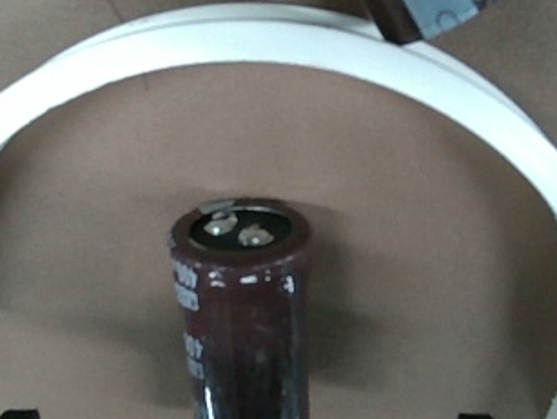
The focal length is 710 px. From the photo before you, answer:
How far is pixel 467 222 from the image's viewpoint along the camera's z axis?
0.158m

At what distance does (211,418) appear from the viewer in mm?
152

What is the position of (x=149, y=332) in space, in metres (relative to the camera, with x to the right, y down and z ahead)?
(-0.032, 0.031, 0.176)

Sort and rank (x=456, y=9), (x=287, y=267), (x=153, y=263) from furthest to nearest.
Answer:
(x=153, y=263) > (x=287, y=267) > (x=456, y=9)

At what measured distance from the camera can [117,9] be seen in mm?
142

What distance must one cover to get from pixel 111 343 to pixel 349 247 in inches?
2.57

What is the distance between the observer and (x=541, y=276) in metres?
0.162

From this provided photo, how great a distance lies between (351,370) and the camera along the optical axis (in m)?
0.178

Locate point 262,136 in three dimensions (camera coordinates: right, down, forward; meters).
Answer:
(-0.003, -0.016, 0.152)

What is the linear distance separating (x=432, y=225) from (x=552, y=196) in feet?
0.114

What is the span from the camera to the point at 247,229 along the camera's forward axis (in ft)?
0.487

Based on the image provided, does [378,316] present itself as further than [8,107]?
Yes

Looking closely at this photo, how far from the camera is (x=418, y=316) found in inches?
6.67

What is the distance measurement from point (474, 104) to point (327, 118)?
36 millimetres

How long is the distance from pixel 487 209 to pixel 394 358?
45mm

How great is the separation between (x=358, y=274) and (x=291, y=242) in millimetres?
29

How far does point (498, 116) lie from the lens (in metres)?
0.123

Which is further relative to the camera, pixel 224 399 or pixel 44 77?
pixel 224 399

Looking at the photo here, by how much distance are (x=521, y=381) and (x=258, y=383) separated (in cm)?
7.1

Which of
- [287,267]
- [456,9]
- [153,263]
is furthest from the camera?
[153,263]

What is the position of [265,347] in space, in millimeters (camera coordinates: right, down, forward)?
(-3, 28, 144)

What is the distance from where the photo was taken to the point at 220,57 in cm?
12.1

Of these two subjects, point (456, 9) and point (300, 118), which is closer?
point (456, 9)
